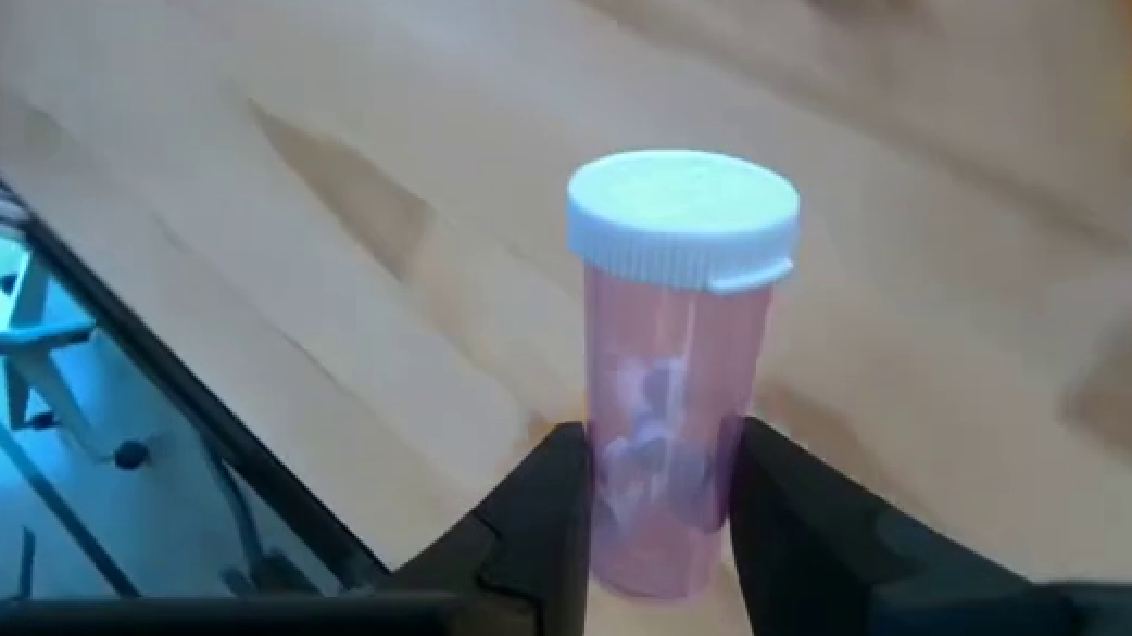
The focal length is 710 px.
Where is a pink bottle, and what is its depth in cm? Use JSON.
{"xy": [681, 215], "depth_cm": 8.1}
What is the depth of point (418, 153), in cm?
25.1
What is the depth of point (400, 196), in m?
0.26
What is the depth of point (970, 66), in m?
0.17
